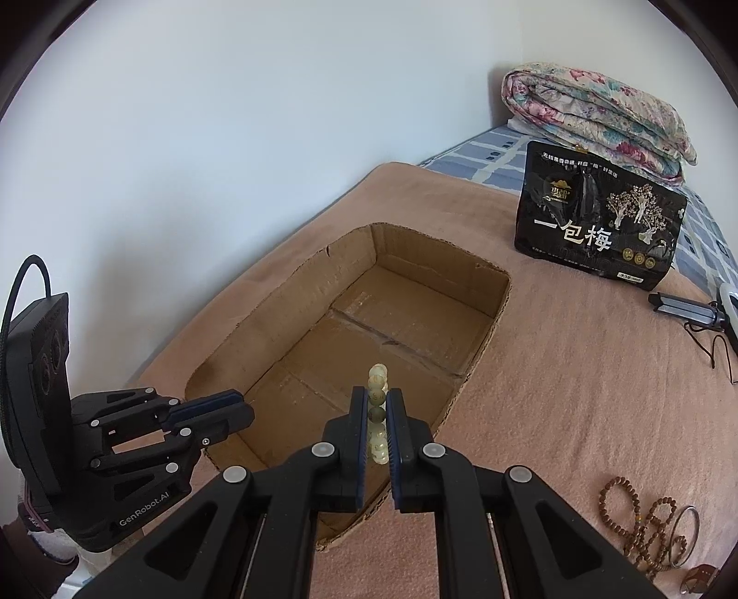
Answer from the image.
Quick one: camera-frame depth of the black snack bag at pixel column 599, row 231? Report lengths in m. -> 0.251 m
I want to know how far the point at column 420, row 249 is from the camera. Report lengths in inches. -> 11.0 in
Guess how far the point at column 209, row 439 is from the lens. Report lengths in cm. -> 13.6 cm
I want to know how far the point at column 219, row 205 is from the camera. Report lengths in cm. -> 31.8 cm
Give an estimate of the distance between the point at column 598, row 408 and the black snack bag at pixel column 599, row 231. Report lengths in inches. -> 8.4 in
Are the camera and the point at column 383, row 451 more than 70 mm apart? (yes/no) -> yes
